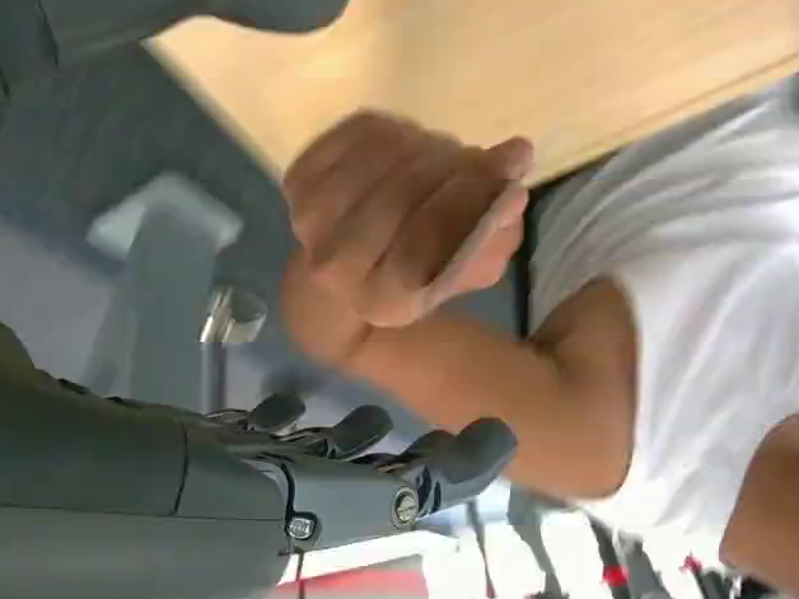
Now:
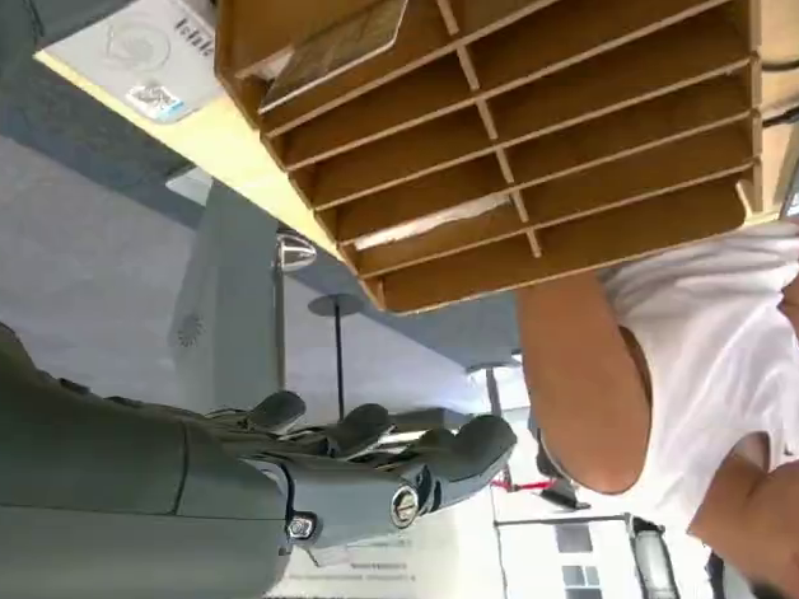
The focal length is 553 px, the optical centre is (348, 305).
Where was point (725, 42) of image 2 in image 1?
out of view
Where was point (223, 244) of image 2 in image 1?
[147, 286]
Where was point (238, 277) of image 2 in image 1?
[164, 323]
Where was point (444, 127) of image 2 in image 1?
out of view
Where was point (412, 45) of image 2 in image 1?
out of view
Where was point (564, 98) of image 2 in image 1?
out of view
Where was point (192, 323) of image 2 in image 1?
[105, 376]
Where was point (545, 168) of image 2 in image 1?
out of view
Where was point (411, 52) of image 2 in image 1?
out of view
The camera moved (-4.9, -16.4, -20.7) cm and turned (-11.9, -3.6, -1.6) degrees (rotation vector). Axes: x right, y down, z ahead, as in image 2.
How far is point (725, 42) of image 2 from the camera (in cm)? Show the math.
Match in image 1: out of view, so can't triangulate
Estimated depth ≈ 21.8 cm
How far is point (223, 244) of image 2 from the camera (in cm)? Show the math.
Match in image 1: (147, 286)
Lens distortion: small
Without the rotation = (147, 286) rotated by (11.9, 3.6, 1.6) degrees = (182, 165)
Disparity in y = 165 - 244 = -79 px
Pixels from centre = 165 - 305 = -140 px
Depth = (focal length * move down - pixels from centre * move ahead) / disparity = (553 * (-16.4) - (-140) * (-20.7)) / (-79) = (-9069.2 - 2898) / (-79) = -11967.2 / (-79) = 151.5 cm
